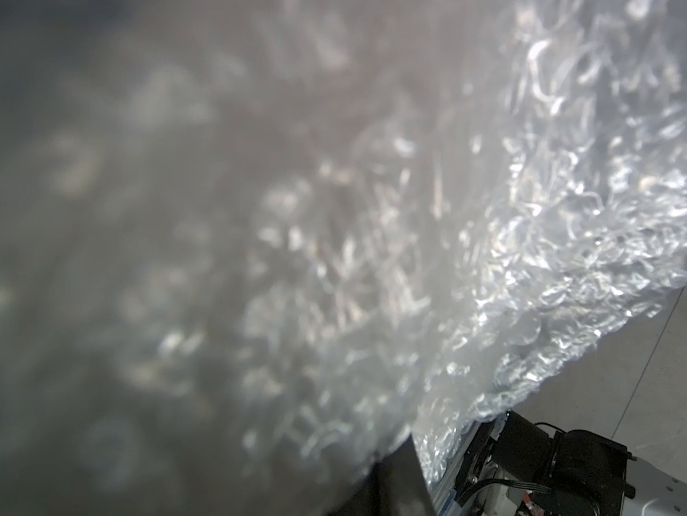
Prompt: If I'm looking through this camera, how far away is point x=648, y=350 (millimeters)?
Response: 592

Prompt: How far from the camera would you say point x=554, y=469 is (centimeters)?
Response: 40.4

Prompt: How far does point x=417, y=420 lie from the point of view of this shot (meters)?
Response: 0.087

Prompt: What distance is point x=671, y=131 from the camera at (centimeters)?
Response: 6.4

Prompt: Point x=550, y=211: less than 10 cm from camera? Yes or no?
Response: yes

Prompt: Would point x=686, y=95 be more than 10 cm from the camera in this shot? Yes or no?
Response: no

